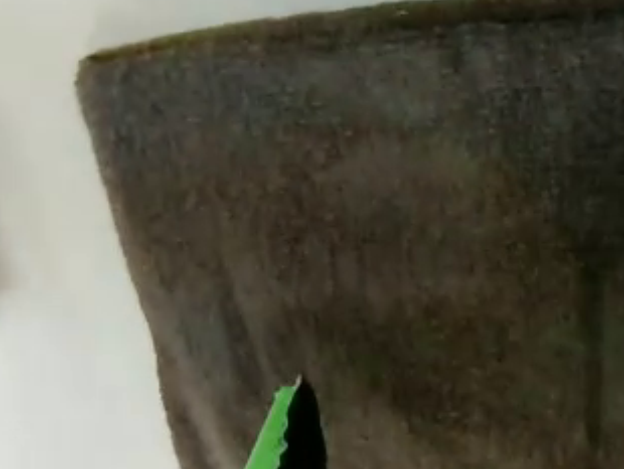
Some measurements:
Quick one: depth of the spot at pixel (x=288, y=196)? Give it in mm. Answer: Approximately 161 millimeters.
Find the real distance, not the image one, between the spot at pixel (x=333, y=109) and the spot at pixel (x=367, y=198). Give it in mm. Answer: Approximately 20 millimeters.
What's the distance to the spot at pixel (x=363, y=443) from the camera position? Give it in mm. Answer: Approximately 178 millimeters.
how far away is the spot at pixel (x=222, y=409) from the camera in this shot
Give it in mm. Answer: Approximately 192 millimeters.
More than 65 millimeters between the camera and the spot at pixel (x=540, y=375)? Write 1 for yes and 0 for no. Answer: 1
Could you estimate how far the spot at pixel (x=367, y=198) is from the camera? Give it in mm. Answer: Approximately 154 millimeters.
